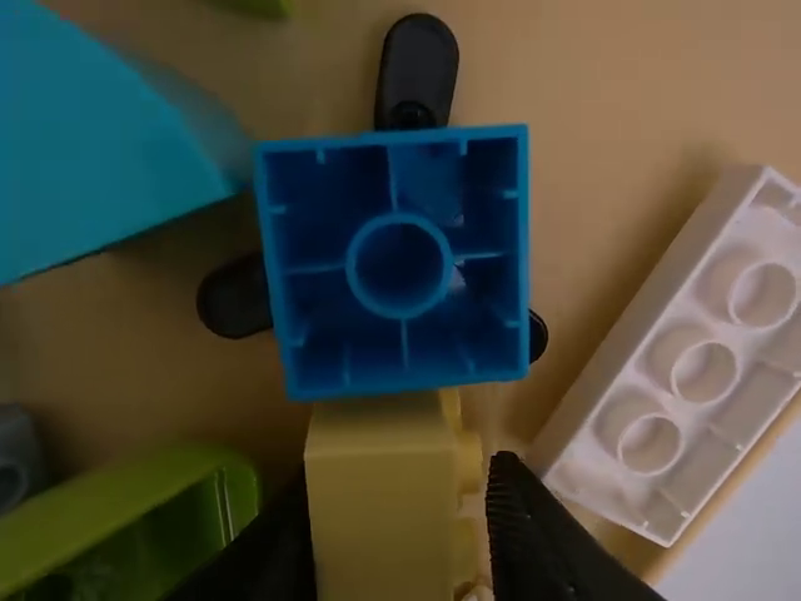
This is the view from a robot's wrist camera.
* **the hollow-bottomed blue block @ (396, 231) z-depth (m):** 0.07
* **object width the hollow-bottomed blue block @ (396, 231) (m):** 0.03
